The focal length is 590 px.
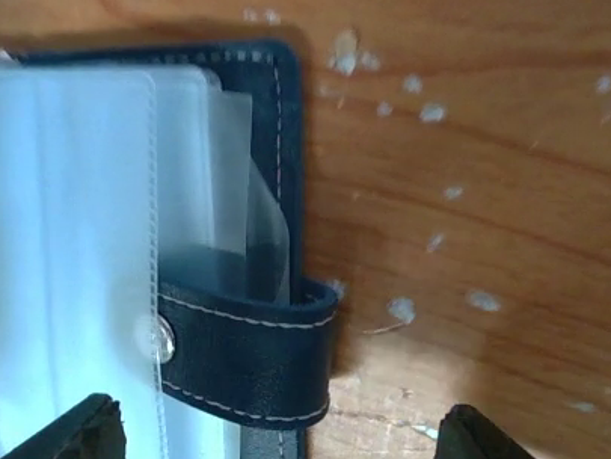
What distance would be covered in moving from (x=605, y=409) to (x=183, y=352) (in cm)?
6.9

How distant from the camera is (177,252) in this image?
10.1 centimetres

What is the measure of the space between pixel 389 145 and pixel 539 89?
24 mm

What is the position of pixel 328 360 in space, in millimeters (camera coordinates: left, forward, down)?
(-4, 100, 22)

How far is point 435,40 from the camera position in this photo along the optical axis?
92mm

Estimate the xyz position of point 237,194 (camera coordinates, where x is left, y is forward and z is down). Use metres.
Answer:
(0.012, 0.101, -0.006)

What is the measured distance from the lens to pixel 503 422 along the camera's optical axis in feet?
0.333

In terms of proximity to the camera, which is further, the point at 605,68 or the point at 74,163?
the point at 74,163

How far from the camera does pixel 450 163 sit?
0.312ft

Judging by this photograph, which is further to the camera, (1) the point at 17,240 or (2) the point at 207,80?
(1) the point at 17,240

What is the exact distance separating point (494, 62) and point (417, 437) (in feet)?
0.216

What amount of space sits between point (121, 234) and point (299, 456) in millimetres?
54

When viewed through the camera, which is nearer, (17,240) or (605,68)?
(605,68)

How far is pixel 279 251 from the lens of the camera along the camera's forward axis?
0.105 m

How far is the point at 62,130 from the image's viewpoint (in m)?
0.105

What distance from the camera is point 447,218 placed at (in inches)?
3.83

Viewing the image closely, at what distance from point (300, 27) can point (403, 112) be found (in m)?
0.023

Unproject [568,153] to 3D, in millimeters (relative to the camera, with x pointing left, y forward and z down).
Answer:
(-39, 89, -11)

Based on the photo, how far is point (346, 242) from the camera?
105 millimetres

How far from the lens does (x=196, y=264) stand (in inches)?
4.01

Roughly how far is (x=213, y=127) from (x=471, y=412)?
6.0 centimetres
